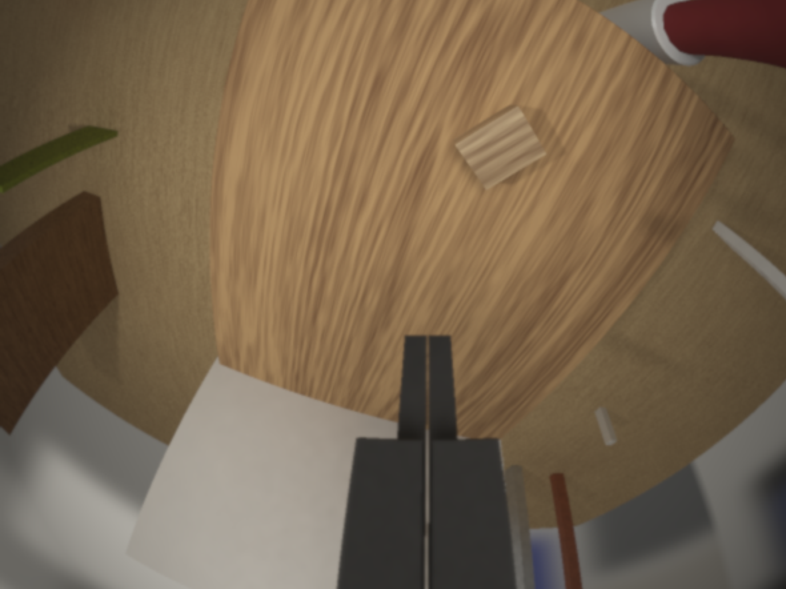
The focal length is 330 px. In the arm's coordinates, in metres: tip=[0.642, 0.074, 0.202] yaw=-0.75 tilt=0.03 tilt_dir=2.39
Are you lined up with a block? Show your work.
Block: at (500, 145)
Where the gripper would land: (435, 180)
Error right in the picture: about 0.062 m
Error up in the picture: about 0.048 m
Picture right, in the arm's axes = (cos(yaw), sin(yaw)) = (cos(-0.75), sin(-0.75)) = (0.732, -0.682)
Picture up, in the arm's axes = (-sin(yaw), cos(yaw)) = (0.682, 0.732)
Move = error right * picture right + error up * picture up = 0.062 * (0.732, -0.682) + 0.048 * (0.682, 0.732) = (0.078, -0.007) m
New position = tip + move = (0.642, 0.074) + (0.078, -0.007) = (0.720, 0.067) m
Distance to move = sqrt(0.078^2 + (-0.007)^2) = 0.078 m
Lined up (within 0.02 m)? 0.078 >= 0.02, so no
